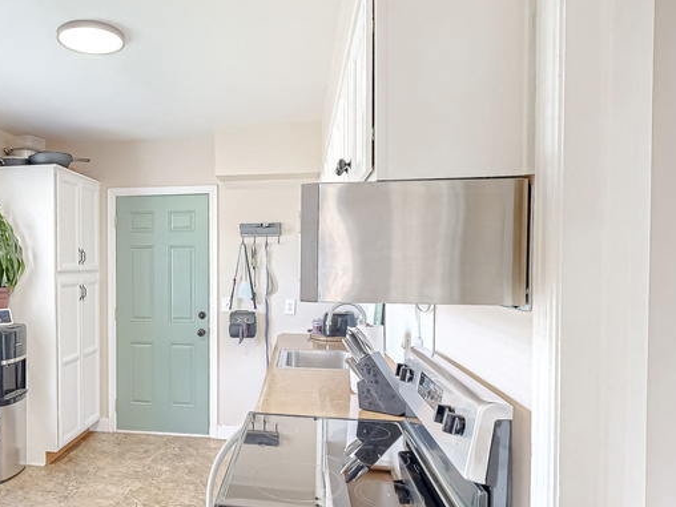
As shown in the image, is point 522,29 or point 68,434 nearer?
point 522,29

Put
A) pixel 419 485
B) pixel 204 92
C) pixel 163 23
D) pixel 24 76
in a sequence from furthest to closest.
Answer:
pixel 204 92
pixel 24 76
pixel 163 23
pixel 419 485

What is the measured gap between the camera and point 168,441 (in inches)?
149

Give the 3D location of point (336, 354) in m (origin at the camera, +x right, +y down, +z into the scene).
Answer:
(-0.05, 0.64, 3.22)

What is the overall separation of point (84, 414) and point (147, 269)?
126 centimetres

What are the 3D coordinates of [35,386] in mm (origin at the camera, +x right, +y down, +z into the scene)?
(-2100, 931, 3053)

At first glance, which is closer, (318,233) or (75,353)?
(318,233)

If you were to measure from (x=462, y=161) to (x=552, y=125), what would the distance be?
0.13 meters

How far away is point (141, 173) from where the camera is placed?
12.8 feet

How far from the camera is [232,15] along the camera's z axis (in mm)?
2015

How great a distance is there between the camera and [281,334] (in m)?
3.95

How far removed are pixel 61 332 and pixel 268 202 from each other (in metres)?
1.87

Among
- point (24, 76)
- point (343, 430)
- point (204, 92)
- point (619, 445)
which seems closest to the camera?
point (619, 445)

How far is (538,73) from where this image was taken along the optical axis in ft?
3.09

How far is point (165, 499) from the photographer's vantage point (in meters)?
2.78

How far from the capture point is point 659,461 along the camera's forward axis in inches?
38.6

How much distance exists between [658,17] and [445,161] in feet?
1.31

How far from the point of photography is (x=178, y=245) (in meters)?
3.95

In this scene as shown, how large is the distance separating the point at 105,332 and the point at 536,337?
375 cm

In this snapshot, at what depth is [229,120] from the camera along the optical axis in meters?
3.49

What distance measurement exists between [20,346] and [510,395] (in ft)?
9.86

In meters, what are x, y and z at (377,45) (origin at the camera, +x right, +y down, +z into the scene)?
(0.05, -0.36, 0.94)

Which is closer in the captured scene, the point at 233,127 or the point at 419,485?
the point at 419,485
